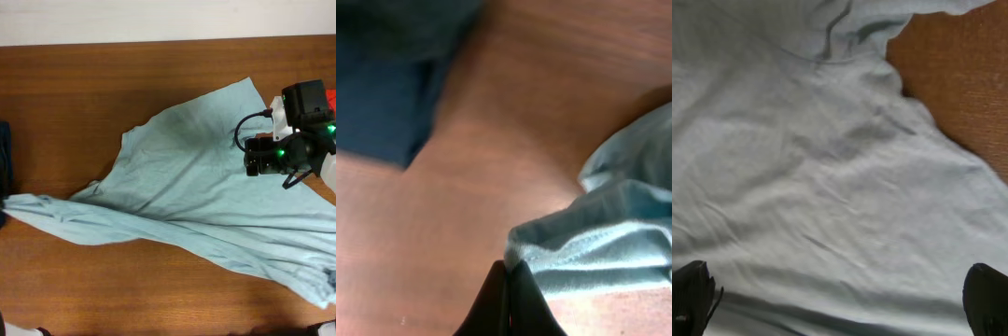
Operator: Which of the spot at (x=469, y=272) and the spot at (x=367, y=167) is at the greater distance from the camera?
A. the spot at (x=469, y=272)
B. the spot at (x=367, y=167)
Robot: A. the spot at (x=469, y=272)
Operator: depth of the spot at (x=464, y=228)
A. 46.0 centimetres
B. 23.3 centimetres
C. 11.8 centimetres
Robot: B. 23.3 centimetres
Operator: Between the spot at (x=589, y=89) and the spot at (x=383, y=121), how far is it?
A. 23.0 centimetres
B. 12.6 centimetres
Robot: B. 12.6 centimetres
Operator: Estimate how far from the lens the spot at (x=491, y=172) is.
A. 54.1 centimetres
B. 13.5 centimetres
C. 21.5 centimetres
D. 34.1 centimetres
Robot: C. 21.5 centimetres
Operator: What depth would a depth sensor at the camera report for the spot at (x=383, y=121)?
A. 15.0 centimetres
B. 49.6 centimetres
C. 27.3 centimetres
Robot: A. 15.0 centimetres
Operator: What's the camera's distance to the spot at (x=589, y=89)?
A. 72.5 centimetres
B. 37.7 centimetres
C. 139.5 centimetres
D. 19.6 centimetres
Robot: D. 19.6 centimetres
